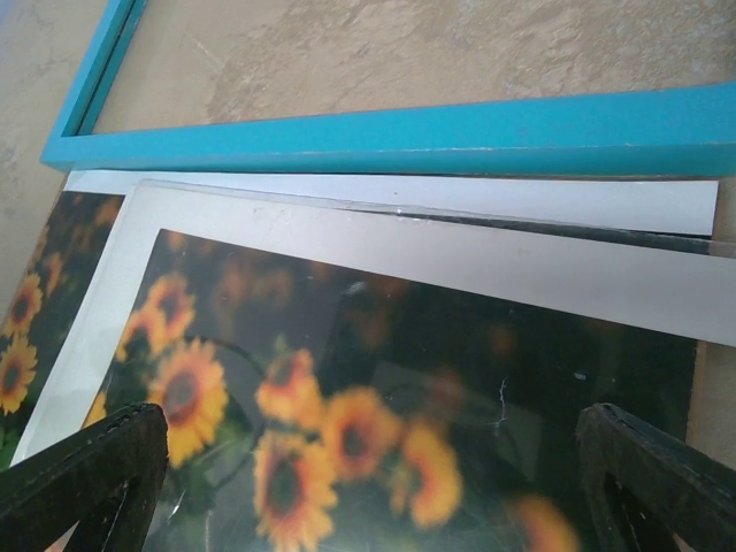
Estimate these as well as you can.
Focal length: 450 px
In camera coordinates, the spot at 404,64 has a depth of 9 in.
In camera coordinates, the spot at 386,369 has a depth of 7 in.
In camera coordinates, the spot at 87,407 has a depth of 10 in.
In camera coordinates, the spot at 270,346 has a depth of 8 in.
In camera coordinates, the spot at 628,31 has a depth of 7 in.
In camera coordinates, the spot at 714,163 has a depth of 5 in.
